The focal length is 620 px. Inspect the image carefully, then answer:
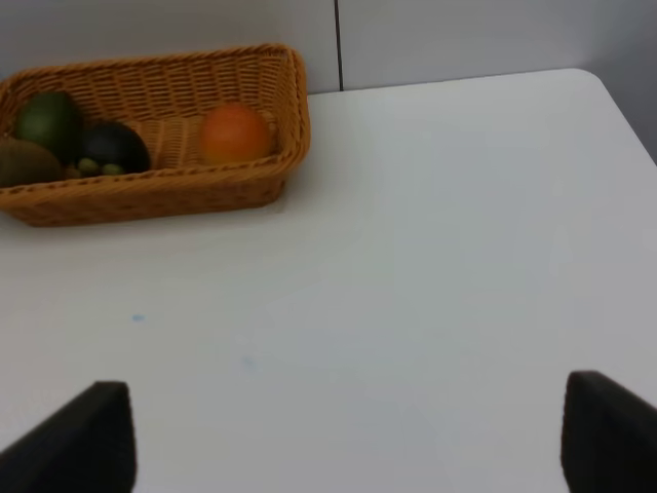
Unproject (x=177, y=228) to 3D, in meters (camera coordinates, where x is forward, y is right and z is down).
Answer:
(0.547, -0.132, -0.020)

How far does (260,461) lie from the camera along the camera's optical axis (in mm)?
390

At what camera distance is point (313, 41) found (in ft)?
2.08

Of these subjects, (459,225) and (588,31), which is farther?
(588,31)

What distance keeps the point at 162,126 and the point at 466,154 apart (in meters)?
0.30

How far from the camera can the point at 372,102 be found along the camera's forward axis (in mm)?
662

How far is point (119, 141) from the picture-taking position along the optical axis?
1.775 feet

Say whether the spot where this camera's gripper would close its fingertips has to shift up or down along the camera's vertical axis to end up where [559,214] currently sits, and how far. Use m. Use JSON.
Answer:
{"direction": "up", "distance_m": 0.062}

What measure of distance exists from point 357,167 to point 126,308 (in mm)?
245

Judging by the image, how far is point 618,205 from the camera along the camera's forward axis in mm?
524

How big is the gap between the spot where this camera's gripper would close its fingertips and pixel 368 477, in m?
0.28

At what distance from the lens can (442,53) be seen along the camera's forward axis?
2.144 ft

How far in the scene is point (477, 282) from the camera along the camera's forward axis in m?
0.48

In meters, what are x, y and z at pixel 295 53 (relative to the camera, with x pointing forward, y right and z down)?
(0.608, -0.030, -0.193)

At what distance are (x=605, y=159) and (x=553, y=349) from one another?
0.23 m

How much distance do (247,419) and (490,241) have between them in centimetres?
24.0

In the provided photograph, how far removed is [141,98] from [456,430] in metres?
0.45

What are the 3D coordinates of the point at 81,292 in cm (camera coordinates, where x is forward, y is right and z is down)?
(50.3, -19.7, 3.3)

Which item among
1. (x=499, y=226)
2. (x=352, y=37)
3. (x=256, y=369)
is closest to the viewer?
(x=256, y=369)

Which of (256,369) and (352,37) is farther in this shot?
(352,37)

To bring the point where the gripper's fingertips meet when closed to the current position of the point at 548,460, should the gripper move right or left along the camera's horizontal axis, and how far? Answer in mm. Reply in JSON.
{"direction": "right", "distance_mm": 130}

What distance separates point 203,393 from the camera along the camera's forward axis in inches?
16.84

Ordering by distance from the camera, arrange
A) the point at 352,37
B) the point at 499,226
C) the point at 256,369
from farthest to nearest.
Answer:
the point at 352,37 → the point at 499,226 → the point at 256,369

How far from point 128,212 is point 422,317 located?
26.8 centimetres

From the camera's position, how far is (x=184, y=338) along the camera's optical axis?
462 mm

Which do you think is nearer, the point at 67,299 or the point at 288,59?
the point at 67,299

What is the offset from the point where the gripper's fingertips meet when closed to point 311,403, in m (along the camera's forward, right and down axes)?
(0.296, -0.014, 0.071)
